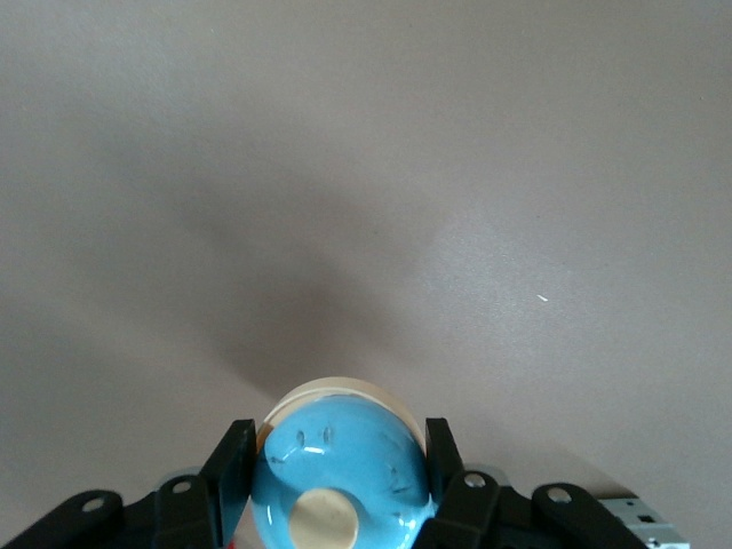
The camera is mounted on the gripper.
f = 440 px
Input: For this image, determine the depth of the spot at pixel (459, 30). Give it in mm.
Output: about 242mm
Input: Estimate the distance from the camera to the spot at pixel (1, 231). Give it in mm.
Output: about 258mm
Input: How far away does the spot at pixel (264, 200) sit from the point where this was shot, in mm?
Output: about 253mm
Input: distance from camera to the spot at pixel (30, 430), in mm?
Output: about 269mm
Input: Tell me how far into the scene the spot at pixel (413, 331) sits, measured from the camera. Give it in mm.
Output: about 257mm
